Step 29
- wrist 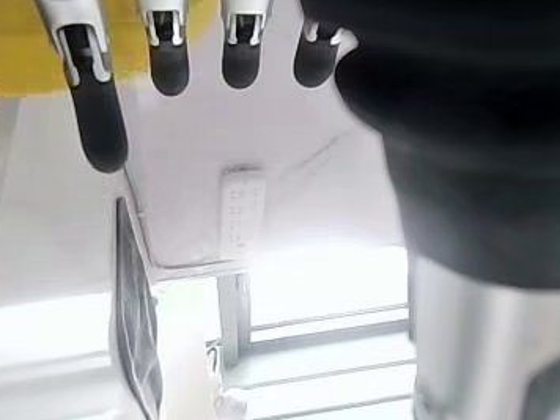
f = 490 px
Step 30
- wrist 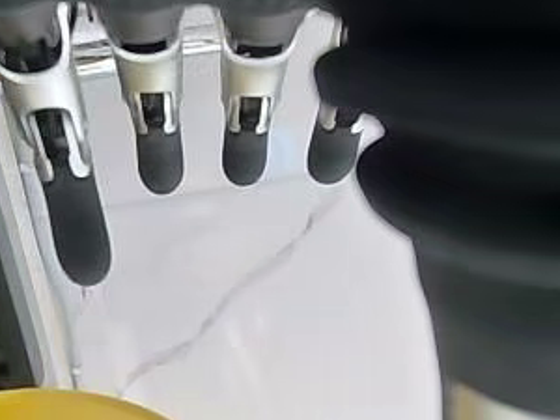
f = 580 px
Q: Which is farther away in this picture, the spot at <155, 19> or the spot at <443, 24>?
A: the spot at <155, 19>
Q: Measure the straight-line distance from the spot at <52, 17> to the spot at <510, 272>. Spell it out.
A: seventy millimetres
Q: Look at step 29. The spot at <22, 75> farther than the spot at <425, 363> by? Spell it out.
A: sixty-one millimetres
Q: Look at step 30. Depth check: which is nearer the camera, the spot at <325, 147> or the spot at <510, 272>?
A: the spot at <510, 272>
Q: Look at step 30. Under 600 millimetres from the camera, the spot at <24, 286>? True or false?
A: true
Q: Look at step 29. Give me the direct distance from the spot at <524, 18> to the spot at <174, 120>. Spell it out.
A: six hundred ninety-four millimetres
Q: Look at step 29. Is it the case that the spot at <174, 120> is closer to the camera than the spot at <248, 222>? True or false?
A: true
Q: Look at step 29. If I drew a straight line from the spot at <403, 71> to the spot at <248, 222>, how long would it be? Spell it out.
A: eight hundred sixty-seven millimetres
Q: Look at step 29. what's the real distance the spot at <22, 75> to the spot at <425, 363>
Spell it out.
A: one hundred forty-two millimetres
